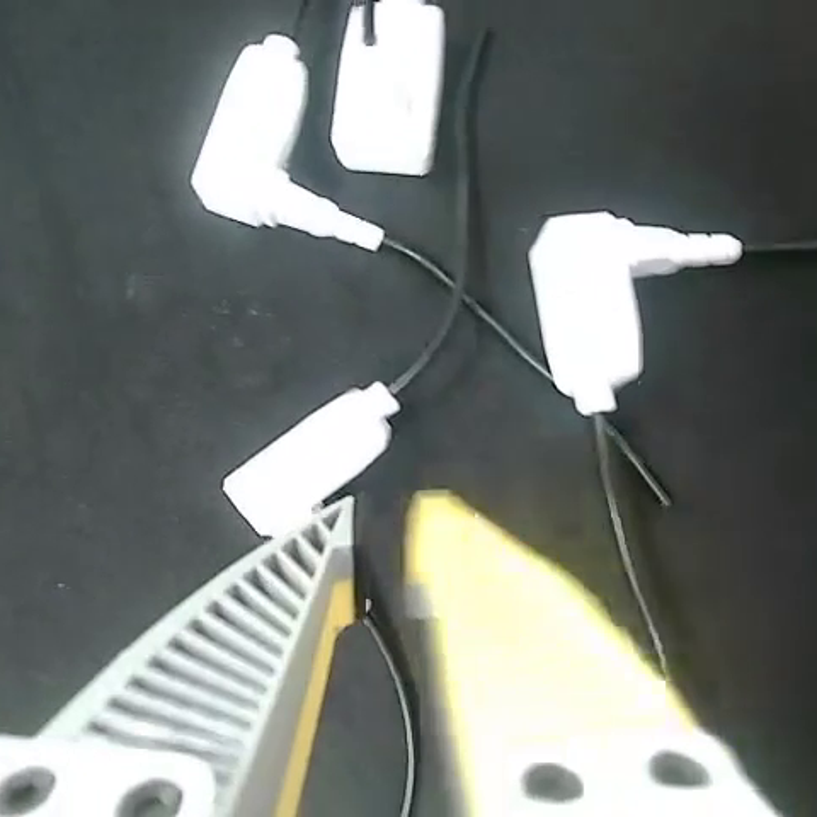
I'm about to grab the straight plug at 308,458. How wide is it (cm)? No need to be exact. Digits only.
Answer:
2
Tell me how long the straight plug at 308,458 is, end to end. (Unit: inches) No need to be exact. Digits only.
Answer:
2
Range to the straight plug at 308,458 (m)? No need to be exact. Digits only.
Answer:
0.23
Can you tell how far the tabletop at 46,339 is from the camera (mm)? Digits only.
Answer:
265
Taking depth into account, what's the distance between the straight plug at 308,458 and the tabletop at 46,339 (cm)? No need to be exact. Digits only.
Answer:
11
